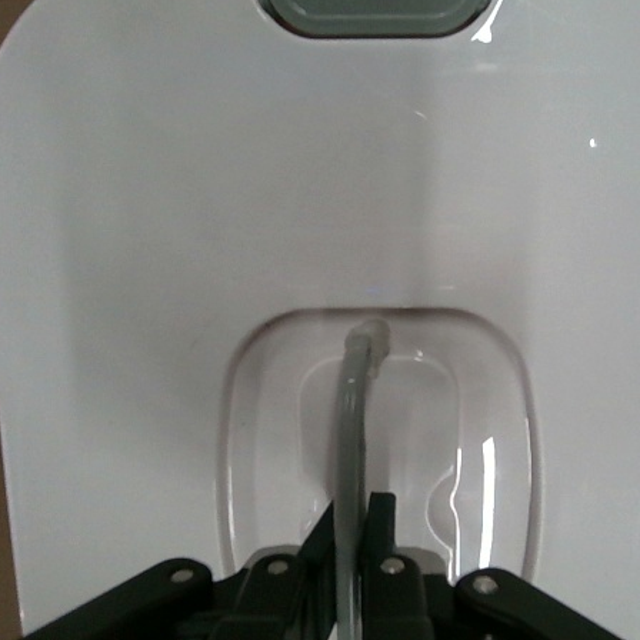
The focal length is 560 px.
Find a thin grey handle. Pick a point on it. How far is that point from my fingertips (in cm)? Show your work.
Where the fingertips would meet: at (358, 545), depth: about 16.4 cm
Thin grey handle: at (355, 416), depth: about 14.9 cm
Ahead = object depth - fingertip depth = 14.9 - 16.4 = -1.5 cm
Right of the fingertips: about 0.0 cm
Down from the fingertips: about -4.1 cm
Distance = sqrt(ahead^2 + right^2 + down^2) = sqrt((-1.5)^2 + 0.0^2 + (-4.1)^2) = 4.4 cm
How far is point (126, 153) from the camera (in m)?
0.160
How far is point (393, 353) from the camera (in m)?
0.168
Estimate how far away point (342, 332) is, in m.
0.167
